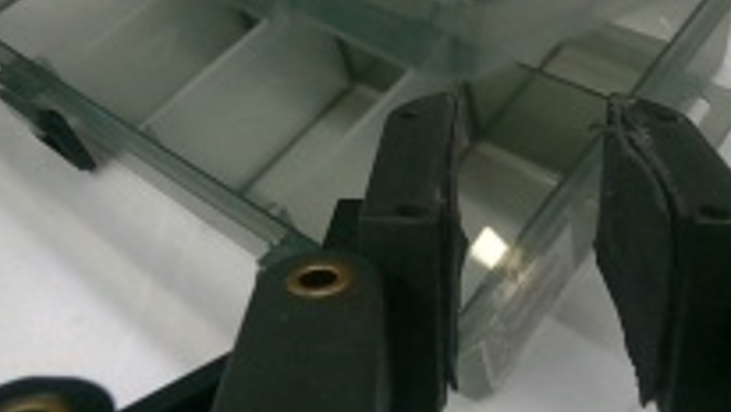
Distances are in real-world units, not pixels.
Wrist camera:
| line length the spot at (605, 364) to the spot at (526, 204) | 5 cm |
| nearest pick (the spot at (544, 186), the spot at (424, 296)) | The spot at (424, 296) |
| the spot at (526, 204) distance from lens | 20 cm |
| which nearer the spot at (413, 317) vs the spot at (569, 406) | The spot at (413, 317) |
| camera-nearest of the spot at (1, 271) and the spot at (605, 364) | The spot at (605, 364) |
